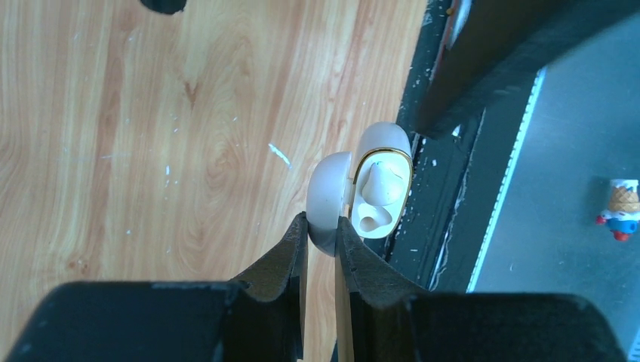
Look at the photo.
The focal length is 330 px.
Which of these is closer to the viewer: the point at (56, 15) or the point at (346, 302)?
the point at (346, 302)
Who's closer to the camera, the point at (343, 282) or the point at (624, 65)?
the point at (343, 282)
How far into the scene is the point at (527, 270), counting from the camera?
43.2 centimetres
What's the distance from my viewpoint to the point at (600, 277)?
46.9 centimetres
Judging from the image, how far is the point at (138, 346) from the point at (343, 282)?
6.0 centimetres
